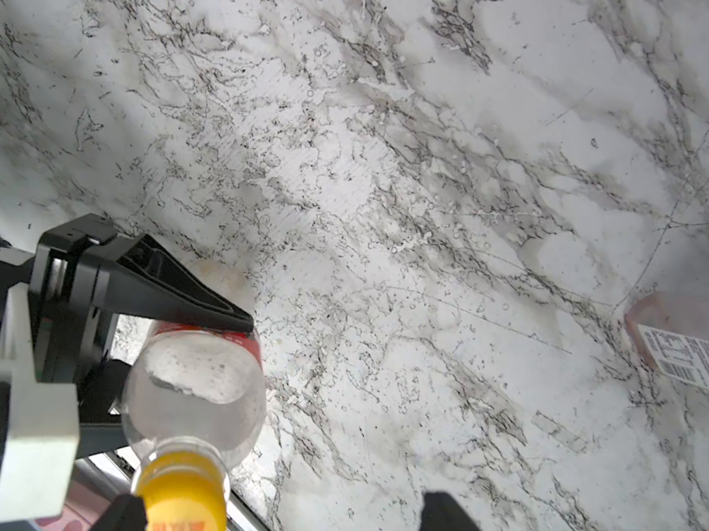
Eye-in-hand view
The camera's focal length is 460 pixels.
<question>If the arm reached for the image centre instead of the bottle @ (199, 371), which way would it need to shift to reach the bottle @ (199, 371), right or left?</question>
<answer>left</answer>
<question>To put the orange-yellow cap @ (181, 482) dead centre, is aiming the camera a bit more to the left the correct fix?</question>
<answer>yes</answer>
